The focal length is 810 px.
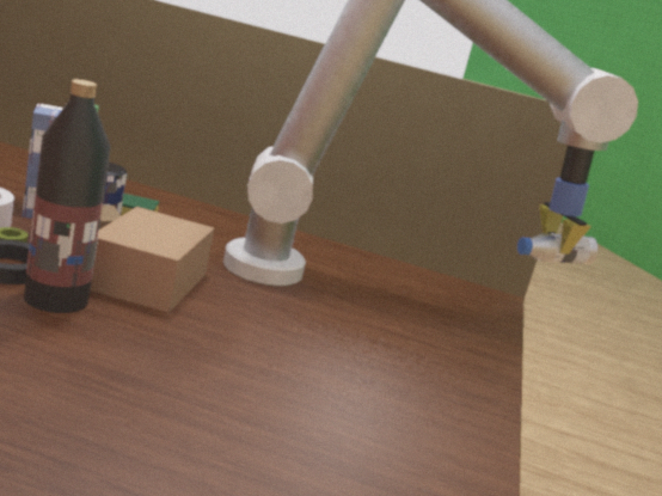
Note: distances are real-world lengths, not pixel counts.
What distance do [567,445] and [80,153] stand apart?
2.010 metres

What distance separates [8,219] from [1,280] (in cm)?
22.2

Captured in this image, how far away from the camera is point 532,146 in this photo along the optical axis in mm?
1638

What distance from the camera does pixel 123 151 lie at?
6.078 feet

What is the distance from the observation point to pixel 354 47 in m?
1.265

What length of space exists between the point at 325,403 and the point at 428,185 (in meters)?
0.778

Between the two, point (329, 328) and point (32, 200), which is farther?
point (32, 200)

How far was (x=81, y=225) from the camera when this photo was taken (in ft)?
3.510

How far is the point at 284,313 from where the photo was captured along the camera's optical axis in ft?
4.181

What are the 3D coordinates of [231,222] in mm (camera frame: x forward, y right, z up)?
(1635, -203, 51)

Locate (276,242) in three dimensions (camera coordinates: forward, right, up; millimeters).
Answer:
(1370, -93, 10)

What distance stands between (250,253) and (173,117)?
0.557 meters

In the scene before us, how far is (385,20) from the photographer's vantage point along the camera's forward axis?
126.2 cm

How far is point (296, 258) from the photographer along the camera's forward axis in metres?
1.421

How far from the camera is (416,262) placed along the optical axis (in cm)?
176.0

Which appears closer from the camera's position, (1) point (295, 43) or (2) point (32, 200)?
(2) point (32, 200)

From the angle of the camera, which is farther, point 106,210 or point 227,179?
point 227,179

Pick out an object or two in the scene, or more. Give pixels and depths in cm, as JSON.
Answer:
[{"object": "bottle", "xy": [67, 206], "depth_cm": 105.1}, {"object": "box", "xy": [151, 258], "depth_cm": 116.0}]
